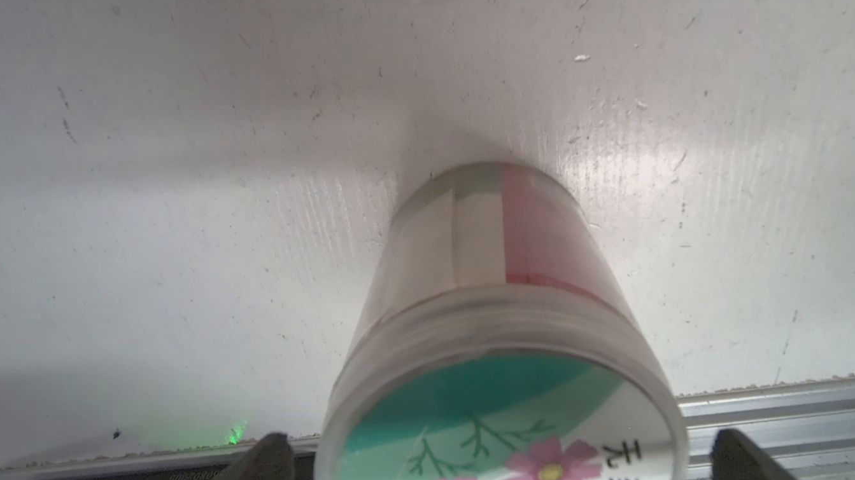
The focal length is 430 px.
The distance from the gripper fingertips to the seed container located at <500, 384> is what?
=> My estimate: 0.021 m.
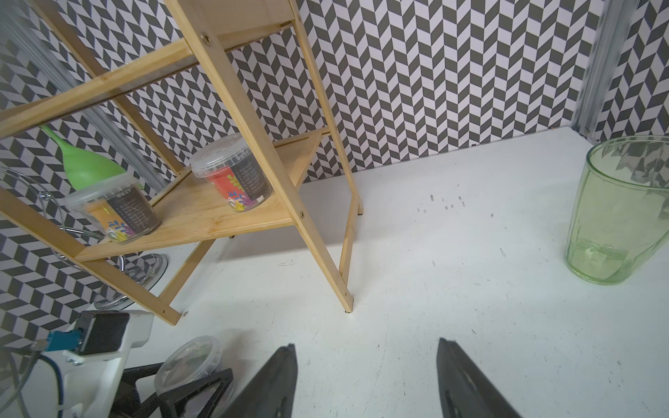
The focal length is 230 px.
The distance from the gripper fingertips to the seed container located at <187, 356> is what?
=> My estimate: 0.298 m.
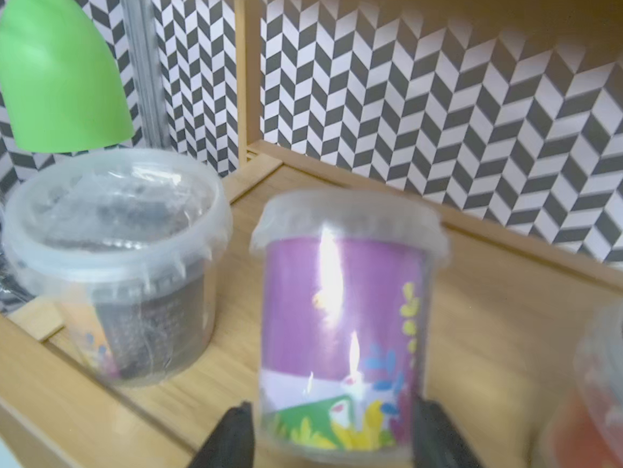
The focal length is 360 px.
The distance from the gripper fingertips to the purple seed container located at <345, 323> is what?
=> My estimate: 0.024 m.
